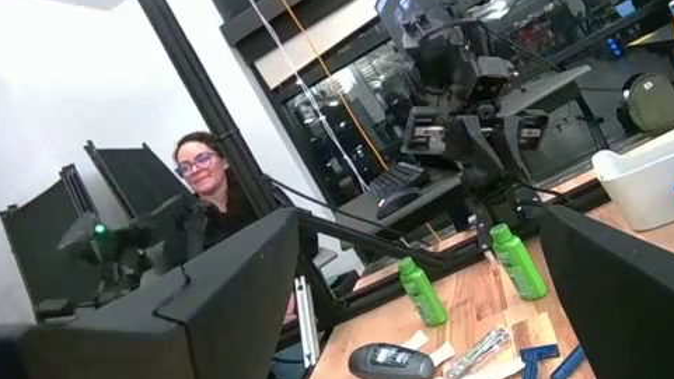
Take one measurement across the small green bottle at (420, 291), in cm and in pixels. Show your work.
Physical span ≈ 10.0 cm
Edge pixels: (402, 259), (439, 323)
Span in pixels = √((439 - 402)² + (323 - 259)²) = 74 px
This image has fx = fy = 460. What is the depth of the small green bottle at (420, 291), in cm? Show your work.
Depth = focal length · physical span / span in pixels = 460 · 10.0 / 74 = 62.2 cm
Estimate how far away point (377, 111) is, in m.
3.663
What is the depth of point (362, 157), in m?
3.714
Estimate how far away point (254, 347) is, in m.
0.079
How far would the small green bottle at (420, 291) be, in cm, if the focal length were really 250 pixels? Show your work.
Depth = focal length · physical span / span in pixels = 250 · 10.0 / 74 = 33.8 cm
